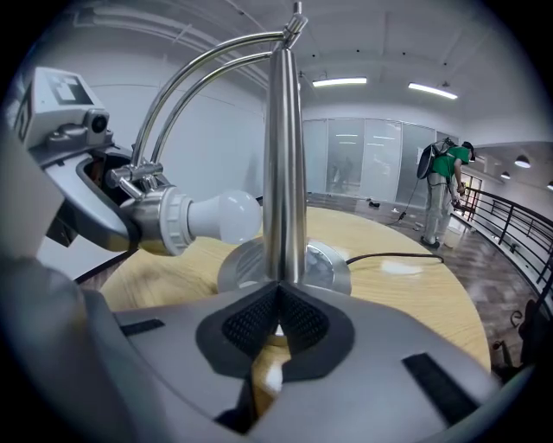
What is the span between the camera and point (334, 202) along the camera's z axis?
3.331 meters

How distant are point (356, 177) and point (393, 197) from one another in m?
1.296

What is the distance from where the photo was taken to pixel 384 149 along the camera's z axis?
2875 millimetres

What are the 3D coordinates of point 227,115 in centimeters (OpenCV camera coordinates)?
(-100.9, -209.4, 216.1)

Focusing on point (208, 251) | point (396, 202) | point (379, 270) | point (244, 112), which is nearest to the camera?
point (379, 270)

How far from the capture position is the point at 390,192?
10.279 ft

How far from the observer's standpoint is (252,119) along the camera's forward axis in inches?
107.42

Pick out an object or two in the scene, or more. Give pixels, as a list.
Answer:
- white bulb (220, 215)

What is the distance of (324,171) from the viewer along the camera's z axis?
4.038m

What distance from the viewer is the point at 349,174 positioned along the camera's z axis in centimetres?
364.6

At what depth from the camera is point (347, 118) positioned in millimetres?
3113

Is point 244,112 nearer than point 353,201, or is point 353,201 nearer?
point 244,112

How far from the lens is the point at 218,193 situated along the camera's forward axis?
7.982 feet

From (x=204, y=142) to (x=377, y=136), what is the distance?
4.405 metres

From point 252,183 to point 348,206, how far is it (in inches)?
96.28

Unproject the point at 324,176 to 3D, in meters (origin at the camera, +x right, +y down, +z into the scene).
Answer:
(1.566, -1.403, 4.080)

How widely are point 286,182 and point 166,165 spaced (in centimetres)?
230.2

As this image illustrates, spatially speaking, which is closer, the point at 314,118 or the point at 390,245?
the point at 390,245
